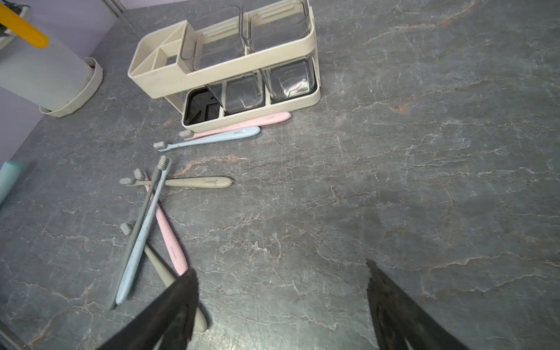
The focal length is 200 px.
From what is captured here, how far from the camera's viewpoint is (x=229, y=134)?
0.305 m

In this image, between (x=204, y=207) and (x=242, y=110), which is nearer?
(x=204, y=207)

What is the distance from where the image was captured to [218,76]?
241 mm

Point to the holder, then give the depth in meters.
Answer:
(230, 72), 0.238 meters

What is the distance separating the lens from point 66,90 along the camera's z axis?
427 mm

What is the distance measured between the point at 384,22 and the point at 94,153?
1.893 ft

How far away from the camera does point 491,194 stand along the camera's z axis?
200mm

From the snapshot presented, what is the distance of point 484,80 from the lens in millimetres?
248

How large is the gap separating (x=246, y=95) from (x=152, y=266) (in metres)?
0.264

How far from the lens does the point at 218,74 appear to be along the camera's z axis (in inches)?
9.41

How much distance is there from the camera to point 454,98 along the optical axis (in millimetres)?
248

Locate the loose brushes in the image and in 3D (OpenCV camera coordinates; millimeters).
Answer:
(148, 220), at (-187, 66, 275)

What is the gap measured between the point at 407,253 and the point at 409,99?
0.185 m

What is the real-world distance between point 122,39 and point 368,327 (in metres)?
0.799

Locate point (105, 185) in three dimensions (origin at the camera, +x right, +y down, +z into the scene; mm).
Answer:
(-309, 24, 343)

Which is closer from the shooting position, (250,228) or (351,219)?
(351,219)

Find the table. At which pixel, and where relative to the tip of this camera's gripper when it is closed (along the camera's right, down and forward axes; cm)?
(424, 151), offset (16.9, -7.2, 13.8)

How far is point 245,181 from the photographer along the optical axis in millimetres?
277

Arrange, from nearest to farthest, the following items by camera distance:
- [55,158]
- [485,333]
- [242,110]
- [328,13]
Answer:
1. [485,333]
2. [242,110]
3. [328,13]
4. [55,158]

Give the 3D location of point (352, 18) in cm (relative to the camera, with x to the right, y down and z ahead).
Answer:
(12.7, -25.2, 35.0)
